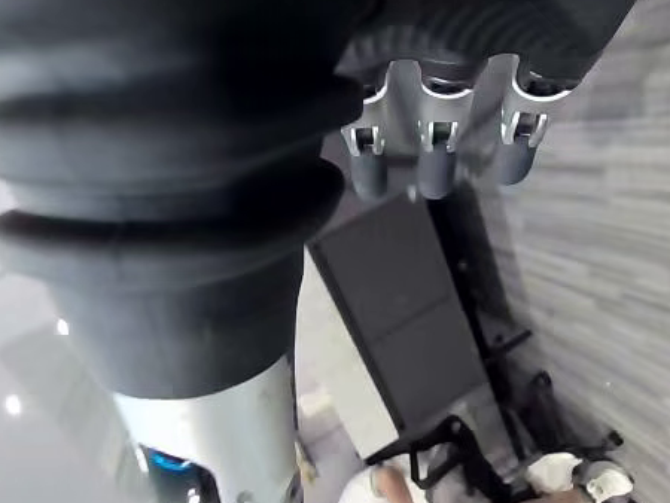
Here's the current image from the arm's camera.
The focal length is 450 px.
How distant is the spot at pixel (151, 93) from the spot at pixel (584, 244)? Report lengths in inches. 48.8 in
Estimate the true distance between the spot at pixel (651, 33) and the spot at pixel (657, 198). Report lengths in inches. 12.1 in
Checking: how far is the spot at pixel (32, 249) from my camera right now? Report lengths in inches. 2.7 in
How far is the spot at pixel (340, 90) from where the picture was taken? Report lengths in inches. 2.7 in
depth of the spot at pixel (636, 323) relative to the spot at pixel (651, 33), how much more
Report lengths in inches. 14.3 in
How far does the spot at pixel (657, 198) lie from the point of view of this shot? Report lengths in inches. 33.1 in
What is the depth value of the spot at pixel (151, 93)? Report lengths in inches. 2.1 in
